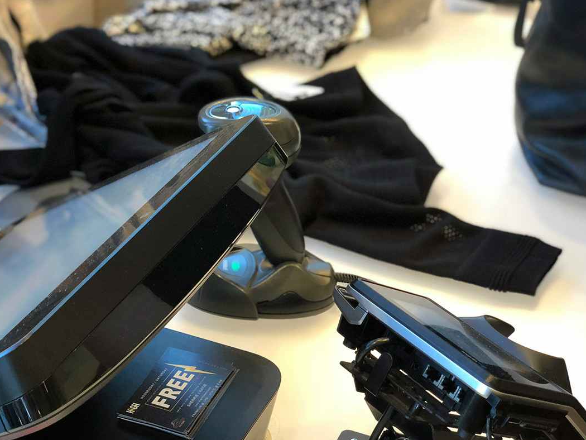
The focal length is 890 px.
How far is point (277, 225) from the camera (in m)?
0.895
